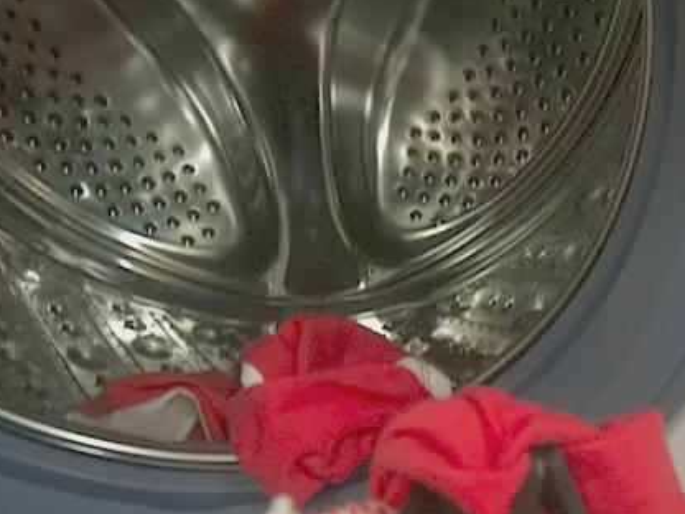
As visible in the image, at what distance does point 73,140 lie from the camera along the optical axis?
0.597 meters

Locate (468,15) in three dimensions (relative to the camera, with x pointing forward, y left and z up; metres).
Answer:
(0.534, -0.082, 0.152)

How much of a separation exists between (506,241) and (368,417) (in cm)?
29.5

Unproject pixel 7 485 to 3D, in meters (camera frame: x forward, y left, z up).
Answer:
(0.307, 0.122, -0.084)

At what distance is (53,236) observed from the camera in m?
0.611

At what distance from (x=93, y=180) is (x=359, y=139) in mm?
188

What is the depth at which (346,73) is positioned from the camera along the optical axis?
55.7 centimetres

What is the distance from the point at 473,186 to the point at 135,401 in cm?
29.0

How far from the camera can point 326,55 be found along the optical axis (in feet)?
1.810

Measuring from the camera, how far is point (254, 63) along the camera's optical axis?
56.1cm

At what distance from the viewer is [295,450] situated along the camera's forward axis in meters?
0.295

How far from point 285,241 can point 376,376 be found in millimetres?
325

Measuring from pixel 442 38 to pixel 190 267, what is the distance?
250 millimetres

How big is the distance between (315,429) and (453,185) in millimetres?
327

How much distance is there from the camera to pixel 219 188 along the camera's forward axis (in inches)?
23.90

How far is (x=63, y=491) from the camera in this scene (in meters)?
0.314

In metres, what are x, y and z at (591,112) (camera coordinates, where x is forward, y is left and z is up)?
(0.508, -0.158, 0.091)

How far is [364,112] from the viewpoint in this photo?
0.568 meters
